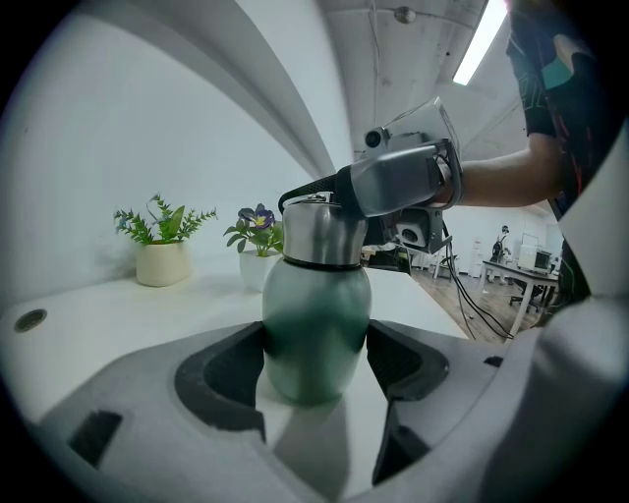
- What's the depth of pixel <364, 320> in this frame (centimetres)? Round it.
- 7 centimetres
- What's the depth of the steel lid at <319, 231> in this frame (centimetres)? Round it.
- 6 centimetres
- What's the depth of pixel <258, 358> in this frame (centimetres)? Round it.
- 7 centimetres
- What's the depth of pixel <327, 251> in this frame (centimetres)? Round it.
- 7 centimetres
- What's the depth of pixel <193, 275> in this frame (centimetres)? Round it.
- 28 centimetres
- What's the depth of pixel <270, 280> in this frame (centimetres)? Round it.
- 8 centimetres
